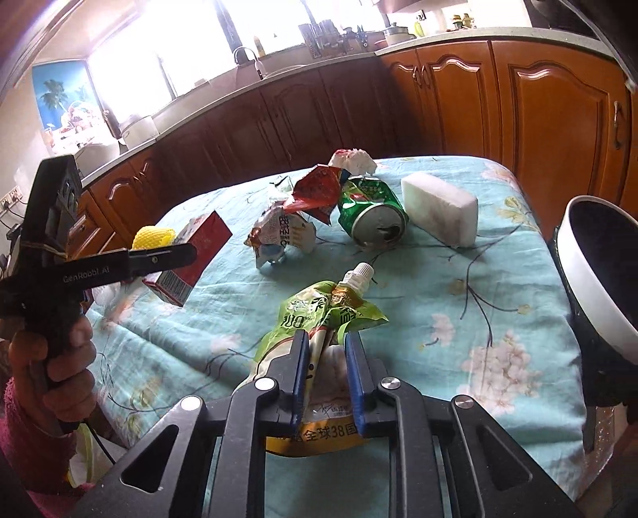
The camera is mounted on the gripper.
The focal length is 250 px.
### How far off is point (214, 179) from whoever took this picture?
134.9 cm.

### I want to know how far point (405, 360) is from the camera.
14.8 cm.

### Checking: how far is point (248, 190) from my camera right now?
47.3 cm.

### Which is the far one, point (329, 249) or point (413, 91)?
Point (413, 91).

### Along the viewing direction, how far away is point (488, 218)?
21.0 cm.

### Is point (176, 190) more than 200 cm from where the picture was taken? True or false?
False.

